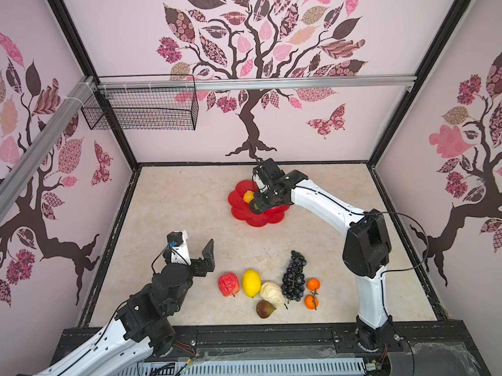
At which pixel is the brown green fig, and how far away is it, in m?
(264, 309), 0.773 m
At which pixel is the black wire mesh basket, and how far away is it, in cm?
(137, 101), 95.2 cm
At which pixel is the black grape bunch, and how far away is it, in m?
(293, 281), 0.841 m
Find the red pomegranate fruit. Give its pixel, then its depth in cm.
(229, 284), 80.7 cm
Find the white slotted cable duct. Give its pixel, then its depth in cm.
(354, 368), 71.2 cm
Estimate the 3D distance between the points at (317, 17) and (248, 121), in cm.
45.6
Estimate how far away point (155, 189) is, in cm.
114.6
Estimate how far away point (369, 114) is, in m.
1.105
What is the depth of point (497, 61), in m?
0.670
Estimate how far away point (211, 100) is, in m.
1.030
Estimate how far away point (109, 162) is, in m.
1.065
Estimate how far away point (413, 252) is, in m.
0.991
